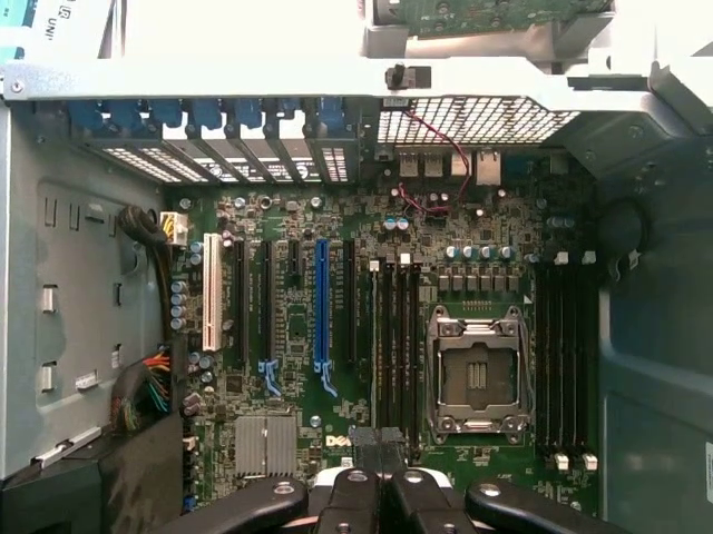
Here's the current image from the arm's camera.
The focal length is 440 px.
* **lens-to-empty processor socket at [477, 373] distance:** 32.7 centimeters
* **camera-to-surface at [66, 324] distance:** 22.7 centimeters
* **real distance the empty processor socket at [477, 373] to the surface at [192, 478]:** 22.9 centimeters
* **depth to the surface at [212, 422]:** 33.1 centimeters
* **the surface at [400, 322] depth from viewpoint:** 32.7 centimeters
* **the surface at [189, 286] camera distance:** 33.3 centimeters
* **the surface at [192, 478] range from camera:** 32.8 centimeters
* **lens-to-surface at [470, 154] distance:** 30.5 centimeters
